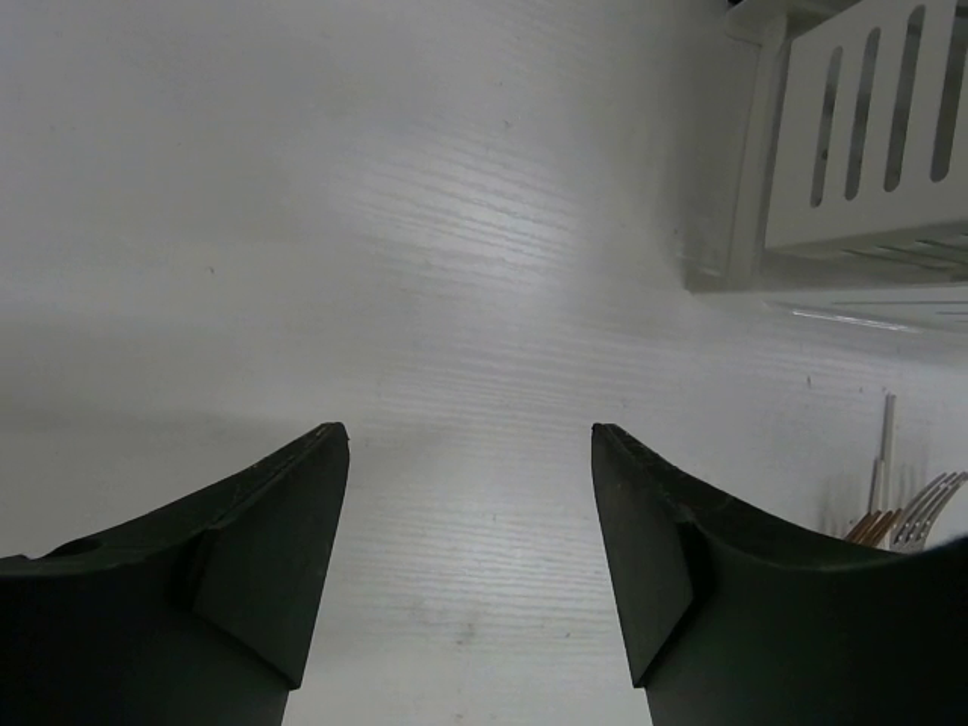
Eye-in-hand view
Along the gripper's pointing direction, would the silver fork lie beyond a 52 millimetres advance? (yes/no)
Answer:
no
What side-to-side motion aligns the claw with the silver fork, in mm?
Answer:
214 millimetres right
